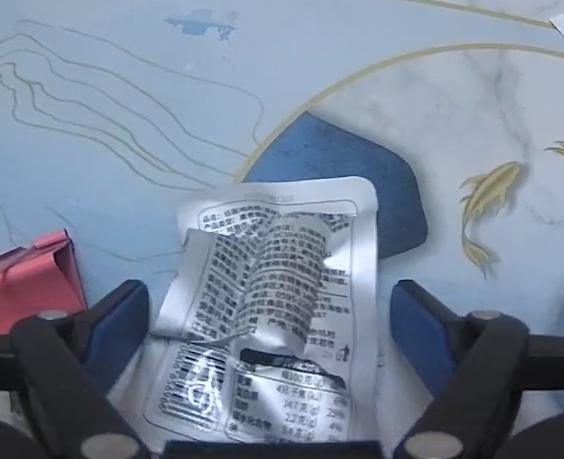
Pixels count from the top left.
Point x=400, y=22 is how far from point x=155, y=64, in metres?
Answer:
0.116 metres
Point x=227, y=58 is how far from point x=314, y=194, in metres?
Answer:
0.085 metres
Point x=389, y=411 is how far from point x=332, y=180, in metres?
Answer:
0.088 metres
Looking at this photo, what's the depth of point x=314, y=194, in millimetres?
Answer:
193 millimetres
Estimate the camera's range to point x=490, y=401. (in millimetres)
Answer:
69 millimetres
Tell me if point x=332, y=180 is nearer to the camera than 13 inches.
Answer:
yes
